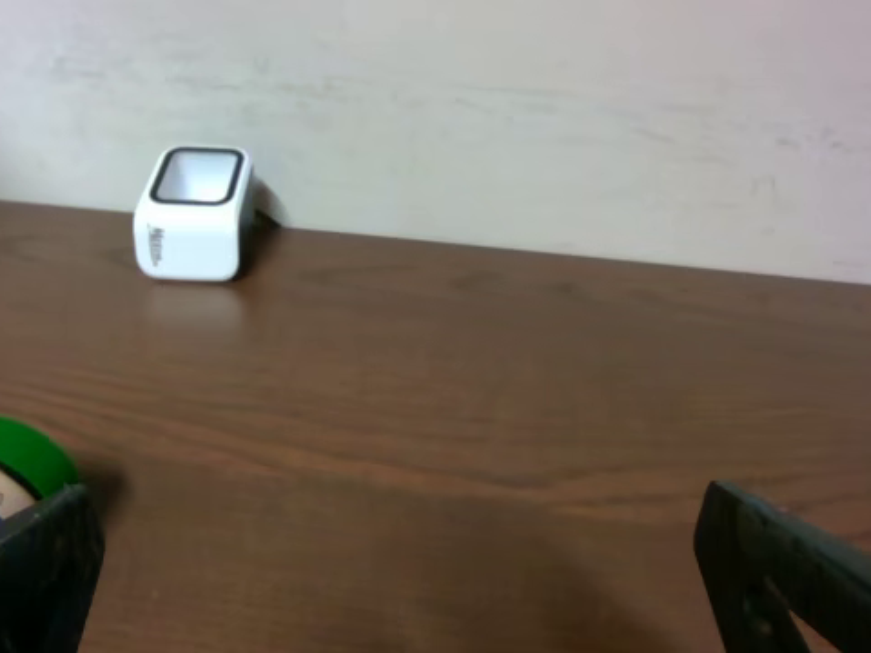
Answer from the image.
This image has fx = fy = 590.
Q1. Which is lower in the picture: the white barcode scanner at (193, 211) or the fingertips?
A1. the fingertips

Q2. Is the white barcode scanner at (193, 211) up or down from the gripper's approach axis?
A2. down

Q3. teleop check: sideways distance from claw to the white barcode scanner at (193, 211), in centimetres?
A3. left 16.6 cm

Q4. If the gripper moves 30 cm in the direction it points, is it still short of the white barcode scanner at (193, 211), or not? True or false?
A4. true

